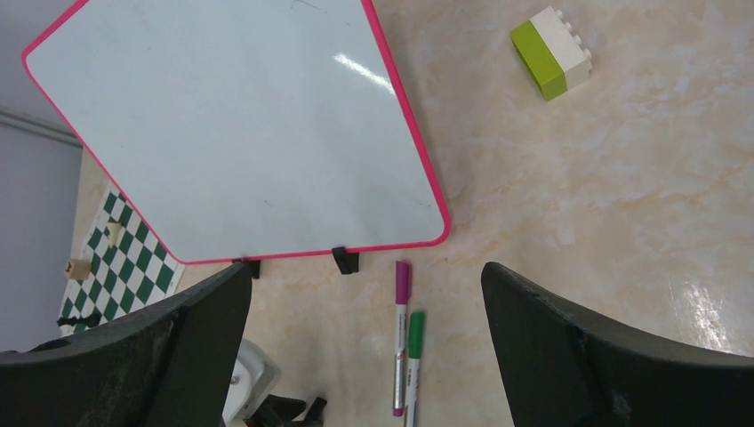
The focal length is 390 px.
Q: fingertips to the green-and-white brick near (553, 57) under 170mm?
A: no
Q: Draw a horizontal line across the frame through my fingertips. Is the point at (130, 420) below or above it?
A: below
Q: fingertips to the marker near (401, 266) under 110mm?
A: no
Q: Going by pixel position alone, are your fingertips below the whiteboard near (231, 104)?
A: yes
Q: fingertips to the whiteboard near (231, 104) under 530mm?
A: yes
